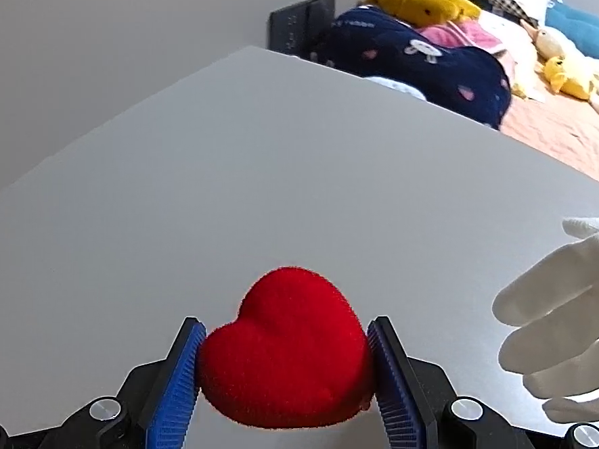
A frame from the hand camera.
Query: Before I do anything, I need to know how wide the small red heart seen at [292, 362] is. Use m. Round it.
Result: Approx. 0.04 metres
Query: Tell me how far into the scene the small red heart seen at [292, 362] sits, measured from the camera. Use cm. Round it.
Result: Approx. 10 centimetres
